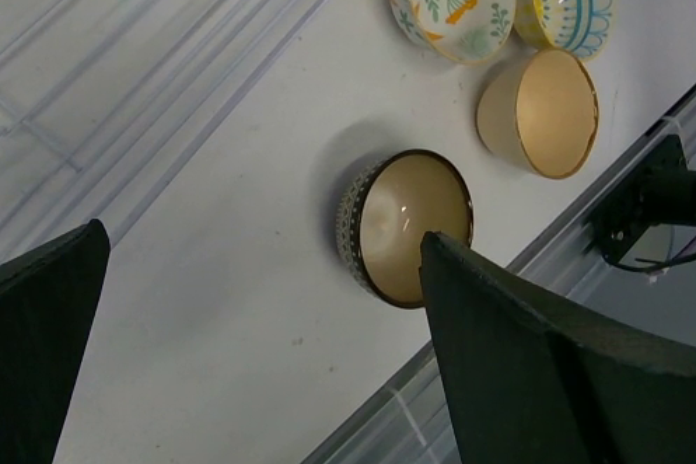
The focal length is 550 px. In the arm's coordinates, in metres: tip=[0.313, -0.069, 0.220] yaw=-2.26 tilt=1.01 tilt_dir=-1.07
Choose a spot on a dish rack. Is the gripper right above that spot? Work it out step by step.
Dish rack: pixel (63, 4)
Where the gripper would land: (101, 210)
Offset right in the picture ≈ -0.025 m
Offset up in the picture ≈ 0.121 m
Picture right, in the arm's axes = (cos(yaw), sin(yaw)) = (cos(-2.26), sin(-2.26)) = (-0.636, -0.772)
Picture up, in the arm's axes = (-sin(yaw), cos(yaw)) = (0.772, -0.636)
Move = offset right · picture right + offset up · picture up = -0.025 · (-0.636, -0.772) + 0.121 · (0.772, -0.636) = (0.109, -0.058) m
New position = tip + move = (0.313, -0.069) + (0.109, -0.058) = (0.422, -0.127) m
Length of the move = √(0.109² + (-0.058)²) = 0.123 m
Lined up (within 0.02 m)? 0.123 ≥ 0.02, so no
